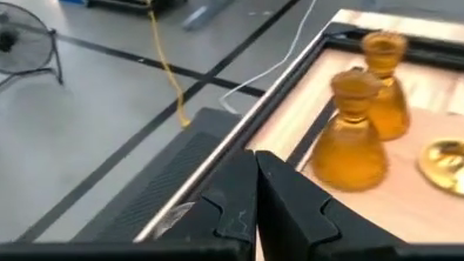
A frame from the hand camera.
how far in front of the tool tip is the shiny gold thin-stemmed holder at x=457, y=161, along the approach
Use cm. Roughly 19.2 cm.
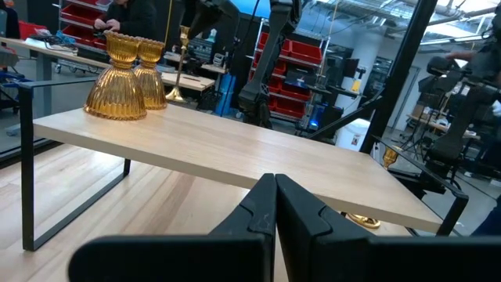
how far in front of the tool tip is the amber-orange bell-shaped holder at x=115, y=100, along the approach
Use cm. Roughly 18.8 cm.
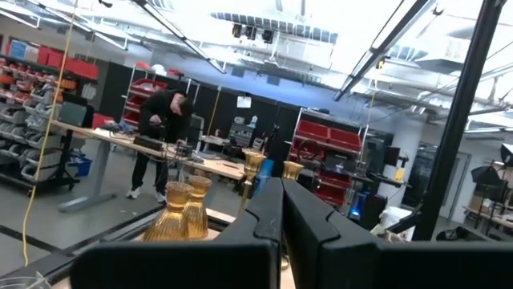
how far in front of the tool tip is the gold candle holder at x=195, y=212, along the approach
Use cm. Roughly 26.9 cm.
